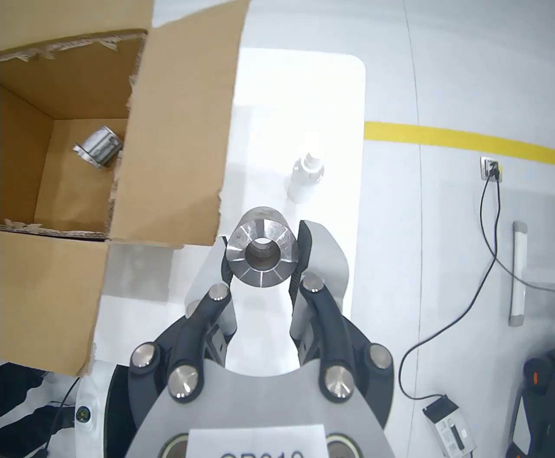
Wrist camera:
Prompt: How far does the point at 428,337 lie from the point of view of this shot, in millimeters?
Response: 822 mm

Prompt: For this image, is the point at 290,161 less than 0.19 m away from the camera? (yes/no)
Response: no

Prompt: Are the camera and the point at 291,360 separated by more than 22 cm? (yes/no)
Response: yes

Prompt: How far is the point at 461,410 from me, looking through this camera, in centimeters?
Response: 78.8 cm

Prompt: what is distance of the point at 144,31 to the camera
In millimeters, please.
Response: 210 mm

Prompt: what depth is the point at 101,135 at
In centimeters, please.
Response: 31.9 cm

